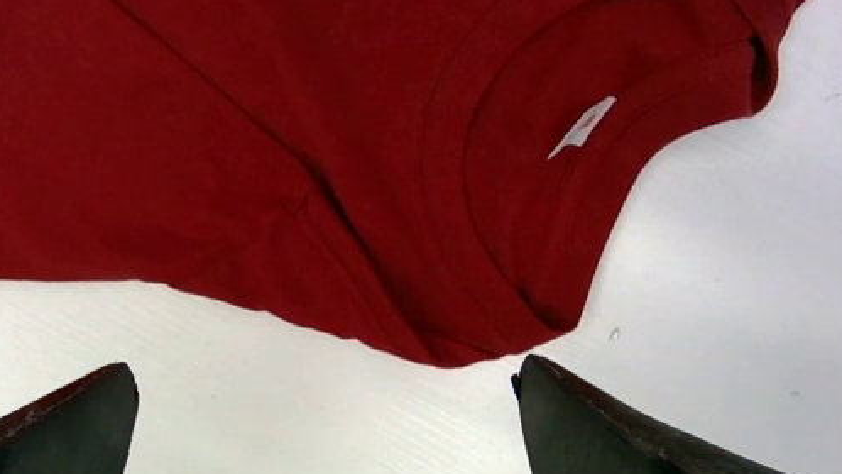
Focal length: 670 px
Input: If the goal is clearance from the white care label at [580, 129], is the correct sideways move for the gripper right or left?
Output: left
Input: Assume the red shirt at [288, 95] stays where it is. Does the gripper need to move right to align with it?
Output: no
Input: Would the gripper's fingertips stop short of the red shirt at [288, 95] on a forward move of 10 cm?
Output: yes
